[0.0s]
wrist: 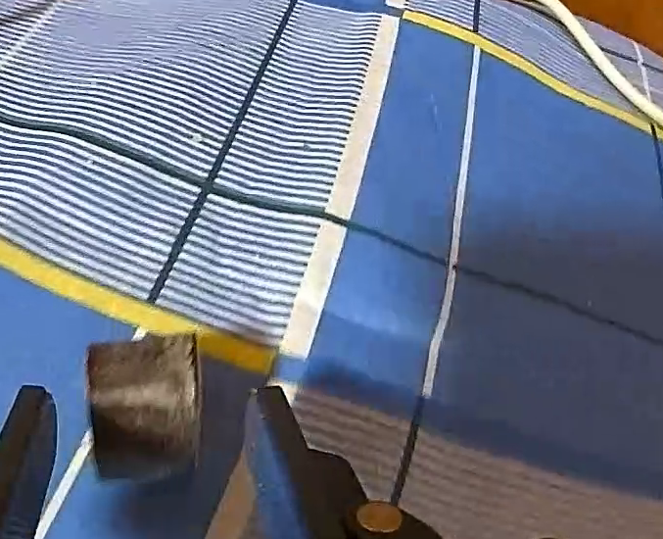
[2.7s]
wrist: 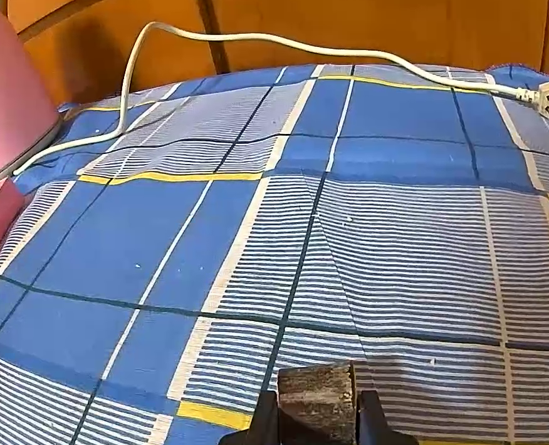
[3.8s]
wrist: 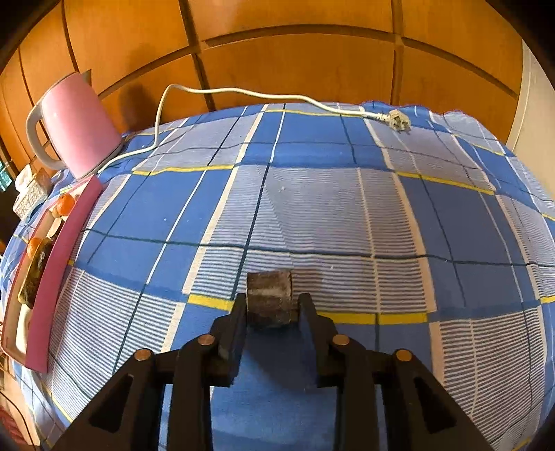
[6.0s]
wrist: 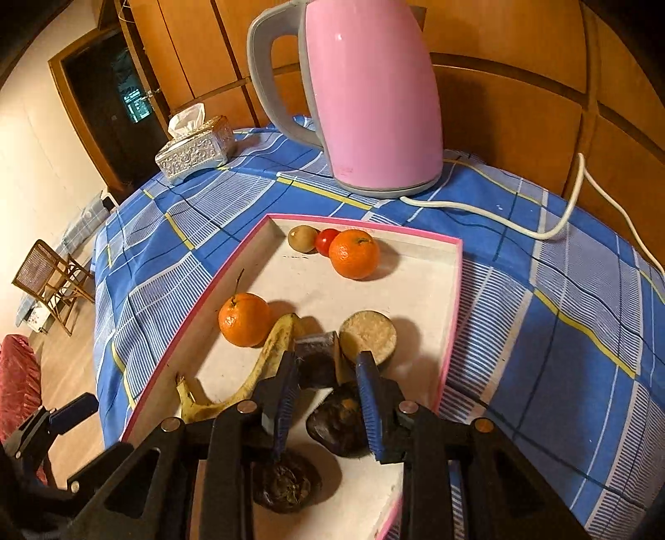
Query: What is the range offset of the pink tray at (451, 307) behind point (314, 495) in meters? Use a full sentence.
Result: The distance from the camera to the pink tray at (451, 307) exceeds that to point (314, 495) by 0.040 meters.
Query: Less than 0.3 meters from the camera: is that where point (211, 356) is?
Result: Yes
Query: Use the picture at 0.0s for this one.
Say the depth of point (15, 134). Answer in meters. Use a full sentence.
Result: The range from the camera to point (15, 134) is 0.172 meters.
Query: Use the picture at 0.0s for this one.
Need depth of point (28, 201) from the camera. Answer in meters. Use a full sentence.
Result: From the lens, point (28, 201) is about 0.161 meters away.
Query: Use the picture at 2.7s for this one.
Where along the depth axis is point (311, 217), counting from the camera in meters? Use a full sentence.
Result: Point (311, 217) lies at roughly 0.209 meters from the camera.
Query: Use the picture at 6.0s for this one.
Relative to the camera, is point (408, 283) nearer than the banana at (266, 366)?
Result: No
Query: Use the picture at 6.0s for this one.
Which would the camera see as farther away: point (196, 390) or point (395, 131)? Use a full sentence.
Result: Between point (196, 390) and point (395, 131), the one lying at greater depth is point (395, 131).
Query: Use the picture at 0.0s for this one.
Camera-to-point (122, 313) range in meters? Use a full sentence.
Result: Measured from the camera, point (122, 313) is 0.152 meters away.
